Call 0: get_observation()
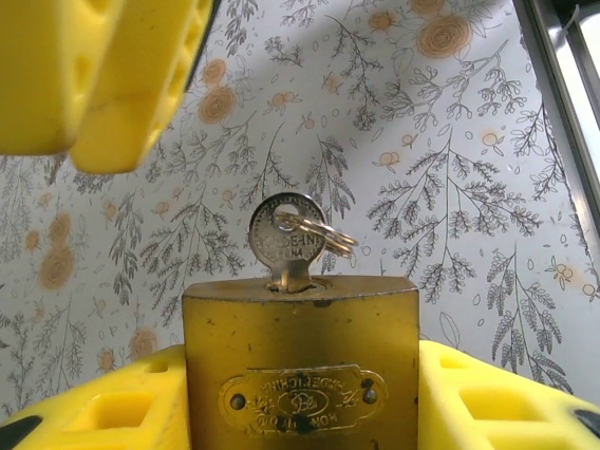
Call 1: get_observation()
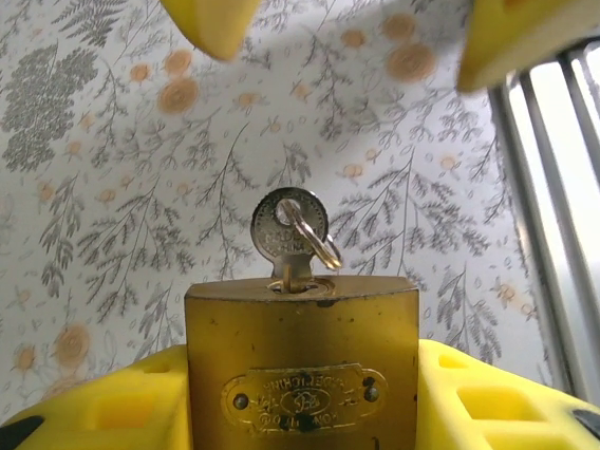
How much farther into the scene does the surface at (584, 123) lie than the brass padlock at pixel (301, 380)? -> About 204 mm further away.
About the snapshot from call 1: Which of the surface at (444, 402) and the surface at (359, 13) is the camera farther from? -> The surface at (359, 13), by depth.
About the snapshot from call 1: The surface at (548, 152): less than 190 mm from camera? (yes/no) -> no
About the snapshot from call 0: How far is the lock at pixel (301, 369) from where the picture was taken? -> 78 mm or so.
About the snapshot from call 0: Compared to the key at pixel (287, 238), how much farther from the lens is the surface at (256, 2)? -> 322 mm behind.
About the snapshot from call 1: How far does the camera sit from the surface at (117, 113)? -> The camera is 373 mm from the surface at (117, 113).
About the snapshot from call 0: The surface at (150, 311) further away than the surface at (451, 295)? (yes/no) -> yes
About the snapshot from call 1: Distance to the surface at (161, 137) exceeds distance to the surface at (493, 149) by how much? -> That's about 64 mm.
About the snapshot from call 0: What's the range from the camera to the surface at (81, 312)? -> Close to 365 mm.
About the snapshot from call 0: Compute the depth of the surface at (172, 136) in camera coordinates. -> 389 mm.
